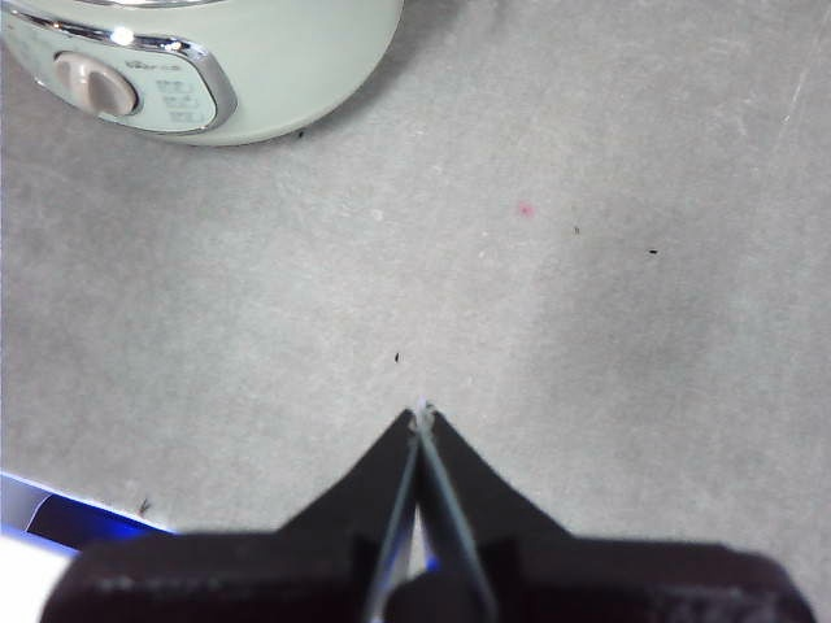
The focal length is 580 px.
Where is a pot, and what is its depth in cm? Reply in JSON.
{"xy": [235, 66], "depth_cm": 30.1}
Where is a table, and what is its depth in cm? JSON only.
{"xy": [545, 287], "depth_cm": 38.3}
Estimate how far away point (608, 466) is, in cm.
35.5
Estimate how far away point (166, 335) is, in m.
0.355
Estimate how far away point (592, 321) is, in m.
0.379
